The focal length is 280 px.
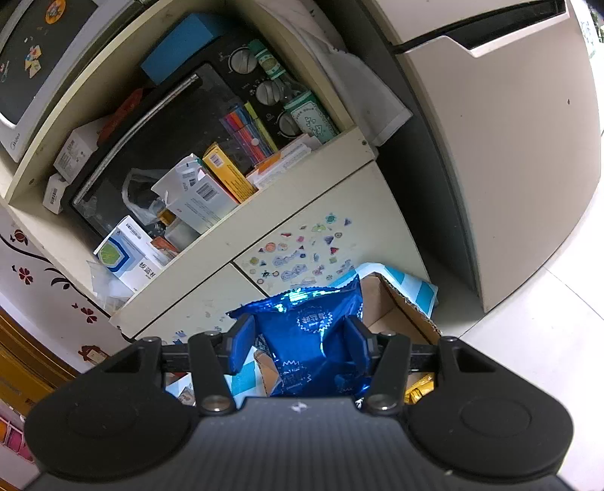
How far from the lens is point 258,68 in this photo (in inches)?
14.06

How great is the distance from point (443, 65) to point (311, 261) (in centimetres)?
34.0

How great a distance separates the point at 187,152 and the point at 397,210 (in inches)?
14.03

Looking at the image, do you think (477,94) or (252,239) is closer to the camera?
(477,94)

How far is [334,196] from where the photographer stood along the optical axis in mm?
400

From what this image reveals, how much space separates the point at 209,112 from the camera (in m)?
0.382

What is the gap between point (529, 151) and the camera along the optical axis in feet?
1.011

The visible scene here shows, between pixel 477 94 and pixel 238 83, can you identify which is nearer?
pixel 477 94

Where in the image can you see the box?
[400,314]

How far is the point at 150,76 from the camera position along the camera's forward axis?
0.347 m

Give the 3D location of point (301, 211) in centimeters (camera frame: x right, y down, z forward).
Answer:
(0.4, -6.2, 40.1)

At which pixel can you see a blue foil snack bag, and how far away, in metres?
(313,340), 0.129 metres

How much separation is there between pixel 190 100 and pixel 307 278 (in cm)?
34.4

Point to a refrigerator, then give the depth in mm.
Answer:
(510,151), 303 mm

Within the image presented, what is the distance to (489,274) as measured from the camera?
42.9 centimetres

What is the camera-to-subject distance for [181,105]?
0.368m

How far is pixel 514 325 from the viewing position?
0.456m

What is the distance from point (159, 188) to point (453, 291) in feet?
2.086

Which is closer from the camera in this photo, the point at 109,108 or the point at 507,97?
the point at 507,97

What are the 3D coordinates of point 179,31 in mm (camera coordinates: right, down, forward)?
(-180, -338, 296)
